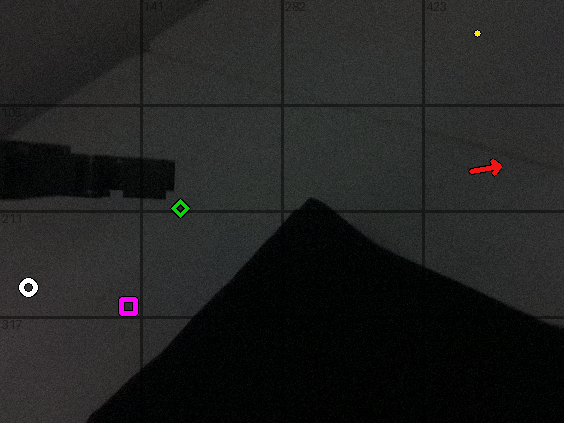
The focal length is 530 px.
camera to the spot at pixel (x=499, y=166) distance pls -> 14.1 in
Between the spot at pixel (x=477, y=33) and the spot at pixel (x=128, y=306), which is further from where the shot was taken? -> The spot at pixel (x=477, y=33)
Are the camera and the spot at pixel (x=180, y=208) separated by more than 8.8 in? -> Yep
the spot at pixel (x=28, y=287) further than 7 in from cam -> Yep
